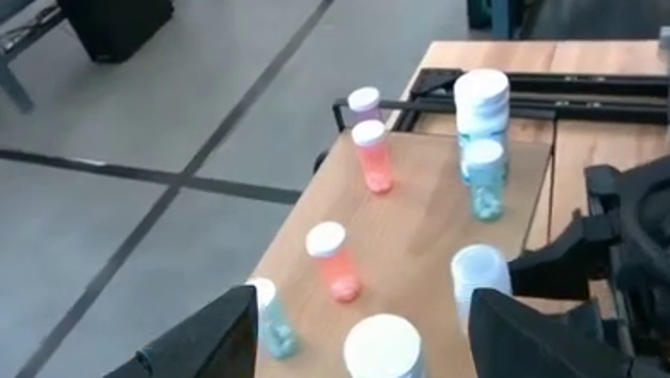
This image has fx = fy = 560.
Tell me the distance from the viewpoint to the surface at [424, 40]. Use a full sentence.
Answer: The camera is separated from the surface at [424, 40] by 2.57 m.
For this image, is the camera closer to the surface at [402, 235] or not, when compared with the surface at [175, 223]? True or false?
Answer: true
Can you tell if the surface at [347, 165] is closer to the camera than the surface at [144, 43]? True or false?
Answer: true
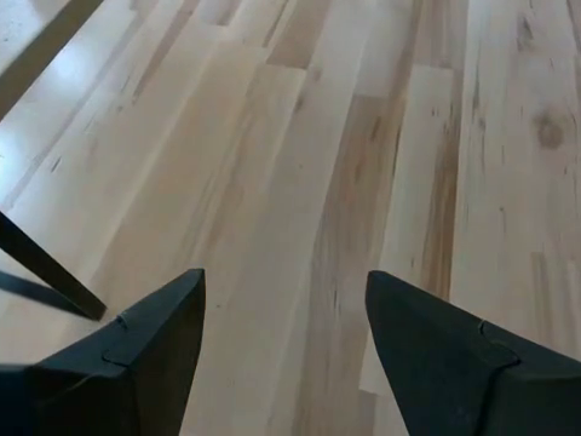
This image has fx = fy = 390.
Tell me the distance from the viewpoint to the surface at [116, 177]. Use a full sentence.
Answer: The camera is separated from the surface at [116, 177] by 0.29 m.
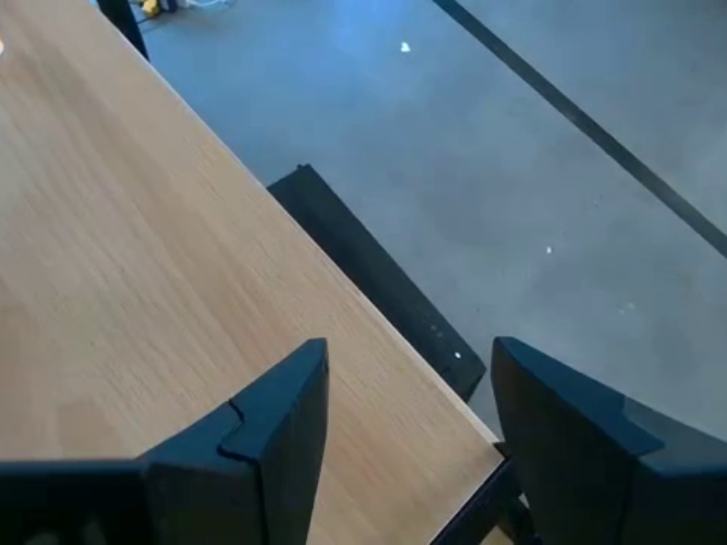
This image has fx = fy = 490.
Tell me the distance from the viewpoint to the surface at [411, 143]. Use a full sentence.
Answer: The camera is separated from the surface at [411, 143] by 1.51 m.
